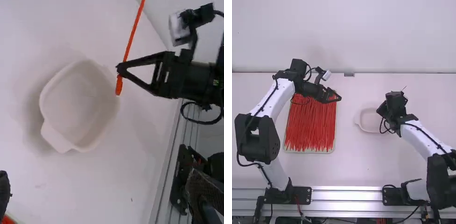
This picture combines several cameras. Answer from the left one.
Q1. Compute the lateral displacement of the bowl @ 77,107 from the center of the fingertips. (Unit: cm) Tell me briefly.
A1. 4.4 cm left, approximately.

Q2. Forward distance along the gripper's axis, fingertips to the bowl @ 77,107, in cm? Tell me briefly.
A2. 28.7 cm from the fingertips.

